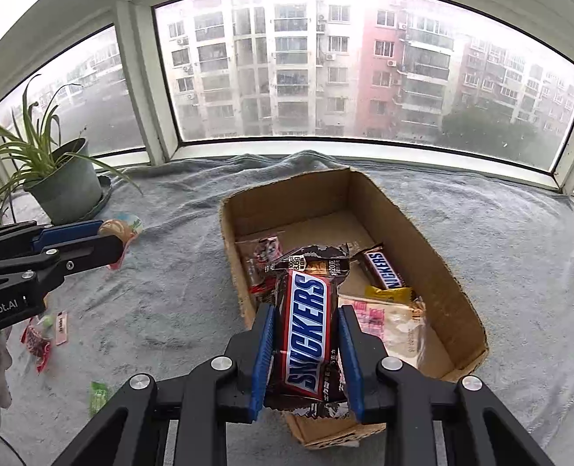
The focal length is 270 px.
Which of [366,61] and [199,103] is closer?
[366,61]

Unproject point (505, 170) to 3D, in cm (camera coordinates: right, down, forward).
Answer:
(43.2, -13.2, 40.1)

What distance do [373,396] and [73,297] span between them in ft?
1.238

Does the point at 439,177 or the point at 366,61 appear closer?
the point at 366,61

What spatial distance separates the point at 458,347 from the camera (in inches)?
7.43

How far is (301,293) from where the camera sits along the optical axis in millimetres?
110

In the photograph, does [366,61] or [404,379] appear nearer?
[404,379]

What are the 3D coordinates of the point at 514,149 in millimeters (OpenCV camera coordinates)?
(456, -178, 386)

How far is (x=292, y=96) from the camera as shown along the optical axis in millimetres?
408

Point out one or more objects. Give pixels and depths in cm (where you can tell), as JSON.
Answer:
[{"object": "red packet", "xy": [39, 337]}, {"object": "grey blanket", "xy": [543, 296]}, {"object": "box", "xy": [447, 274], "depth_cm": 20.5}, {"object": "potted plant", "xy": [66, 186]}]

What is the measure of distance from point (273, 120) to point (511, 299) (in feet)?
1.471

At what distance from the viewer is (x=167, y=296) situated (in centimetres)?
27.3

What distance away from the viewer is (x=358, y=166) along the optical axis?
425 mm

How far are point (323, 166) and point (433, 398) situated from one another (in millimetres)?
388

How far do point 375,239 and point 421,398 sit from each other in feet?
0.844

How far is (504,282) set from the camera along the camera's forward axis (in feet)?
0.825

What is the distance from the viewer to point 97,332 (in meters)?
0.240

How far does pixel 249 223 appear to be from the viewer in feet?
1.034
